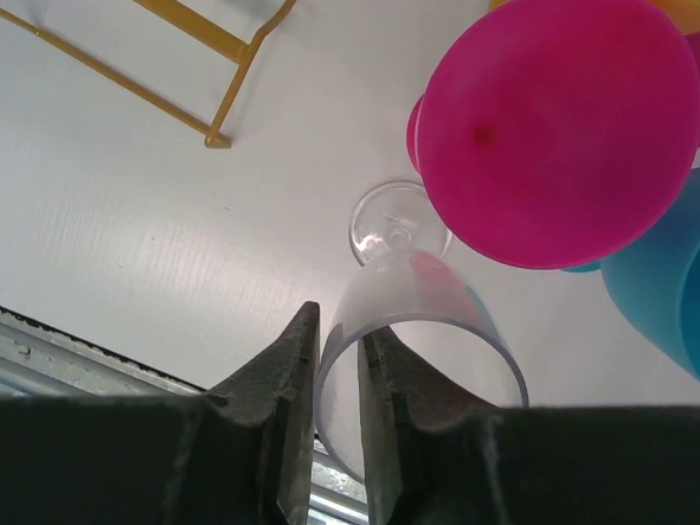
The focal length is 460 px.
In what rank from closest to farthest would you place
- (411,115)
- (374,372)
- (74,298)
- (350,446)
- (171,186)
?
(374,372)
(350,446)
(411,115)
(171,186)
(74,298)

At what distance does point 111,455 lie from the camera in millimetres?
31

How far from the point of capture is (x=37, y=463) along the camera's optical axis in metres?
0.031

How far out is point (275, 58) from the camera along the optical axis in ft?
0.968

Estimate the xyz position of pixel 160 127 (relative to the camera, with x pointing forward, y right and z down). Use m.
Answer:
(0.312, -0.129, -0.092)

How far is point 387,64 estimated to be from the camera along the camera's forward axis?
11.47 inches

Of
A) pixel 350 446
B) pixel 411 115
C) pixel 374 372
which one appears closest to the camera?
pixel 374 372

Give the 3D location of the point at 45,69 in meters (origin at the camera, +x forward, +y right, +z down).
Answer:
(0.307, -0.207, -0.131)

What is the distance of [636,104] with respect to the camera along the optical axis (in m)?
0.139

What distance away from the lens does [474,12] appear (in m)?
0.280

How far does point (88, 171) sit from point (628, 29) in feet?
1.074

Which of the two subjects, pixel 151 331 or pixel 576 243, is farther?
pixel 151 331

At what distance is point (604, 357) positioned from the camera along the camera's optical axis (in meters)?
0.330

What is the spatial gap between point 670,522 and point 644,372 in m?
0.361

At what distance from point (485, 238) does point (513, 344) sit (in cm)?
20.9

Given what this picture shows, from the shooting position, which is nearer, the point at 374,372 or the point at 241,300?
the point at 374,372

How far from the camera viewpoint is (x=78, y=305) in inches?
13.80

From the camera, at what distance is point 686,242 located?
14.8 cm

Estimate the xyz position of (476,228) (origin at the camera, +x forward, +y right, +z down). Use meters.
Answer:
(0.148, 0.040, -0.011)

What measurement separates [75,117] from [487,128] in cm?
29.6

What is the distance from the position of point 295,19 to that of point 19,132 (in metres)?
0.211

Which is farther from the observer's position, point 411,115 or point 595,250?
point 411,115

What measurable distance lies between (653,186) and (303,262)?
8.89 inches
